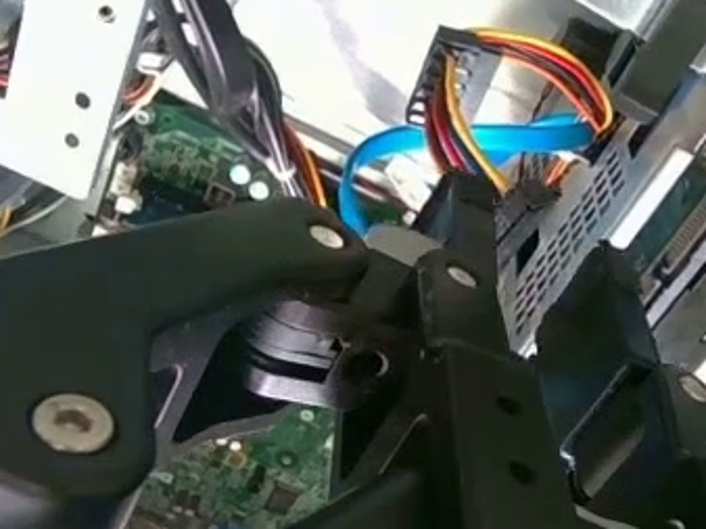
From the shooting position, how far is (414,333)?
4.27 inches

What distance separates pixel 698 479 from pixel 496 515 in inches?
1.26

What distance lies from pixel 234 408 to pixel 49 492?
0.04m

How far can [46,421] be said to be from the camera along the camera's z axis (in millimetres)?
70

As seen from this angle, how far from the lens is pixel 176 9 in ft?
0.71

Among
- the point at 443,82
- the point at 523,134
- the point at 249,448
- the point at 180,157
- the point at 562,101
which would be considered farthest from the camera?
the point at 249,448

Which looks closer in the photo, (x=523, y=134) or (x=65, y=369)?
(x=65, y=369)

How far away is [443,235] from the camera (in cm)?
13.8

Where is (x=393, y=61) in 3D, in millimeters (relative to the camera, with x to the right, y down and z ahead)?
(17, -81, 336)

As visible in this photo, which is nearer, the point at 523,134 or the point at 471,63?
the point at 471,63

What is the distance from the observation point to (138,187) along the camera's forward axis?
355mm

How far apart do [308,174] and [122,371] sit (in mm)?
214

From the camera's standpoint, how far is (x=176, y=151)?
0.35 meters

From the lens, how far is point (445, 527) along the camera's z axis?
0.07m

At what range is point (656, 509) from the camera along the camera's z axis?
9.6 centimetres

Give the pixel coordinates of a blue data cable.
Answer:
[527, 139]

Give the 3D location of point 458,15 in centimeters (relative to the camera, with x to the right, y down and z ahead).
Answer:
(4.1, -9.6, 32.2)

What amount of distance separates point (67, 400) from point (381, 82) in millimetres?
283
